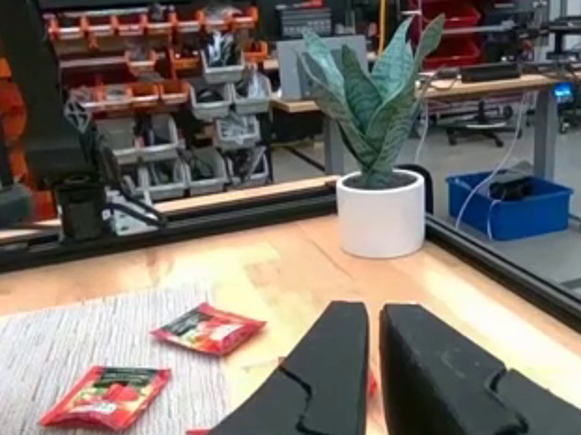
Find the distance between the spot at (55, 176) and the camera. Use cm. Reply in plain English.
The spot at (55, 176) appears at a camera distance of 67.9cm.

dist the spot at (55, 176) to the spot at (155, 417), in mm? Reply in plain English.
distance from the spot at (55, 176) to the spot at (155, 417) is roughly 365mm

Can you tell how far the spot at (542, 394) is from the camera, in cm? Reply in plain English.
The range from the camera to the spot at (542, 394) is 6.7cm.

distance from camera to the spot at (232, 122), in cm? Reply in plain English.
Seen from the camera, the spot at (232, 122) lies at a depth of 247.9cm.

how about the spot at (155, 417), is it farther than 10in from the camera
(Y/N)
Y

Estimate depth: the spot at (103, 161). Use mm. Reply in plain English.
The camera is separated from the spot at (103, 161) by 711mm.

